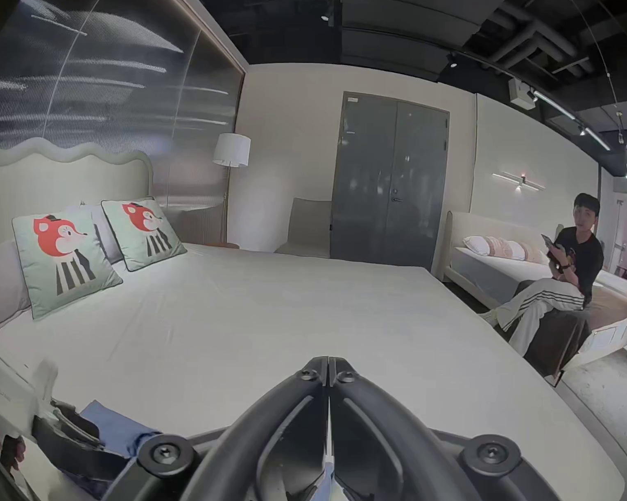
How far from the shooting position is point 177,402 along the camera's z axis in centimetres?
30.9

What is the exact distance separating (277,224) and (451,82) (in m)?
3.21

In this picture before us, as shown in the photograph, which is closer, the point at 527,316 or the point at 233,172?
the point at 527,316

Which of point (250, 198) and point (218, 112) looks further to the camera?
point (250, 198)

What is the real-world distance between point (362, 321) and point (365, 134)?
264.8 centimetres

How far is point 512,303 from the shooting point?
1.04 metres

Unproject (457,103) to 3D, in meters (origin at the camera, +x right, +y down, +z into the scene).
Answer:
(1.953, -2.096, 2.407)

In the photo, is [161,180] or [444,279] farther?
[444,279]

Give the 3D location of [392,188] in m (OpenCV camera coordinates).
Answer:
(0.984, -0.792, 2.768)

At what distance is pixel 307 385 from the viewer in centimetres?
8.3

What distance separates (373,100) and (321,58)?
37.67 inches

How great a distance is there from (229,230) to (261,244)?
0.47 metres

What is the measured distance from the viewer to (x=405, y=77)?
7.926 feet

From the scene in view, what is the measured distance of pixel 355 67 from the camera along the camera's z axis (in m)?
2.46

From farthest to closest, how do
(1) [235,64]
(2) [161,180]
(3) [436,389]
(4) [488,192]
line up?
(4) [488,192] → (1) [235,64] → (2) [161,180] → (3) [436,389]

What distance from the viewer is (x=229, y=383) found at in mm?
383

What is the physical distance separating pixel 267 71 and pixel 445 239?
3357 millimetres

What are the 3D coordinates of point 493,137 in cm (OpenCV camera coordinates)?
(252.5, -167.6, 240.2)

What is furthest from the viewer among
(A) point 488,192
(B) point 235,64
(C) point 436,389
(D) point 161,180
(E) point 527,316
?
(A) point 488,192

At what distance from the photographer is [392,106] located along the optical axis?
8.324 feet

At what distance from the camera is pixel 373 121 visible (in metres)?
2.61

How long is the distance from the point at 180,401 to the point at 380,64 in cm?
353.4

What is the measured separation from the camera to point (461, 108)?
2416 millimetres
